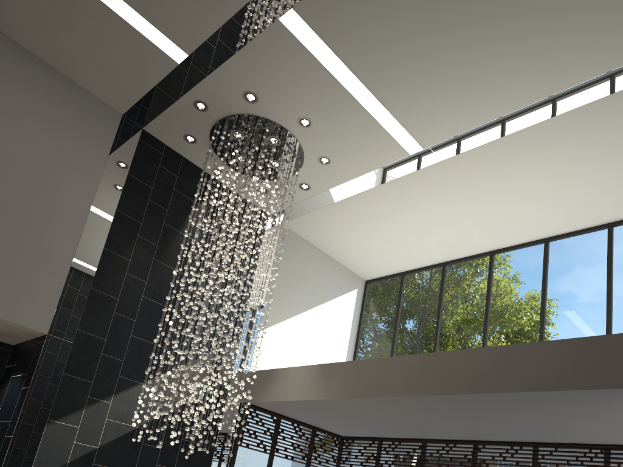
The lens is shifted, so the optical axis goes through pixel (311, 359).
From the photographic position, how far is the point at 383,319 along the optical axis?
32.0ft

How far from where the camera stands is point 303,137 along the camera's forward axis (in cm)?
677

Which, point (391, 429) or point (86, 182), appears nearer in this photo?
point (86, 182)

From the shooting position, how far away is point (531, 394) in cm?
498

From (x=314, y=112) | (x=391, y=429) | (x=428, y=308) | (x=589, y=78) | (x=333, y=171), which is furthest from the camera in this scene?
(x=428, y=308)

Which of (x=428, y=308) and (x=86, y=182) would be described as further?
(x=428, y=308)

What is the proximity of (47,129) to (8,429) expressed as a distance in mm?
3568

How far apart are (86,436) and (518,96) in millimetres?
6194

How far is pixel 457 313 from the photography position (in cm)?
862

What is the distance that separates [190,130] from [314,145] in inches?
66.8

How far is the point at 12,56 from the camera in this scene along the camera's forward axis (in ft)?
19.8

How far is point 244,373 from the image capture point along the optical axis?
246 inches

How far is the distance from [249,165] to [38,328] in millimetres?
3625

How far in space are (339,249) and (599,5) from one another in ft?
17.5

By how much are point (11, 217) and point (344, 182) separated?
4.27 meters

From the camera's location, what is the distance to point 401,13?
491cm

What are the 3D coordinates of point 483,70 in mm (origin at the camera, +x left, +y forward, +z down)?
(-1753, 5351, -2946)

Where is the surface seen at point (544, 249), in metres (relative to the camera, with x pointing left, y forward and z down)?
(-3.50, 7.89, -1.66)

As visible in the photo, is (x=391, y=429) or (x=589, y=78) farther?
(x=391, y=429)

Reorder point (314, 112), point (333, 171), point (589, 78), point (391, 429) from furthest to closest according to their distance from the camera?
point (391, 429)
point (333, 171)
point (314, 112)
point (589, 78)

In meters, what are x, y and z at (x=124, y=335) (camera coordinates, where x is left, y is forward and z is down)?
(2.40, 6.74, -0.31)

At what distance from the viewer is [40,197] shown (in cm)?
614

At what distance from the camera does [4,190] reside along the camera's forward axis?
5.88 meters
